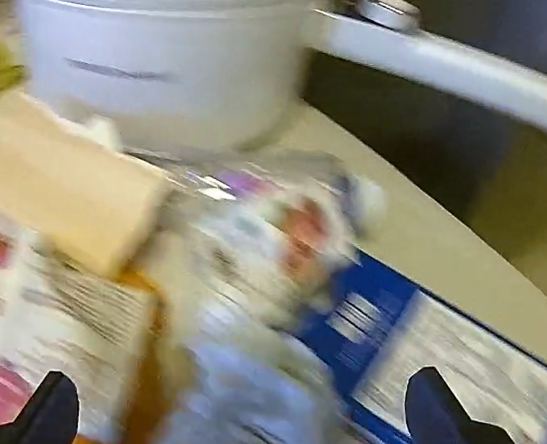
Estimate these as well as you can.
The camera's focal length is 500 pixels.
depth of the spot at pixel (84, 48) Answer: 0.260 metres.
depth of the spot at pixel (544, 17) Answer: 0.334 metres.
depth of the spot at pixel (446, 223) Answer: 0.338 metres.
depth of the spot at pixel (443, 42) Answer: 0.325 metres.
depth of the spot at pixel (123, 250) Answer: 0.221 metres.
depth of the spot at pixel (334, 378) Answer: 0.208 metres.
